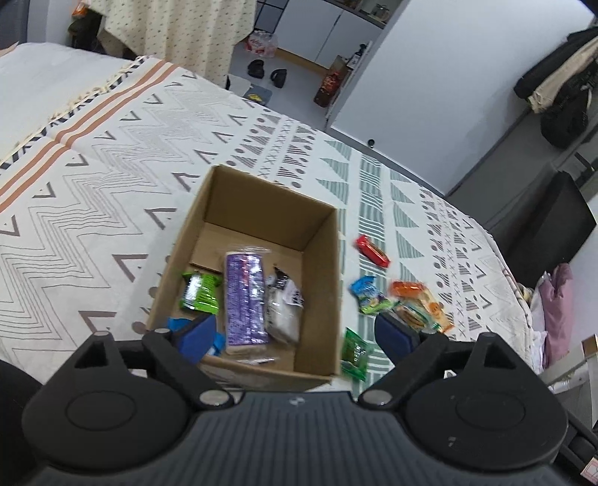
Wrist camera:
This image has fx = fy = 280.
### Please report the distance between the lens and the black-and-white wrapper. Report lengths in centimetres. Round it.
~27 cm

### Width of the purple wafer pack please. Report lengths in centimetres. Round it.
~4 cm

### Give me the depth of the purple wafer pack. Report lengths in centimetres. Round it.
~28 cm

### Let me know the depth of the green packet. Report lengths in centimetres. Round it.
~27 cm

### How far is the patterned bedspread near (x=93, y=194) from me, looking through this camera (centimetres)? Round it.
~31 cm

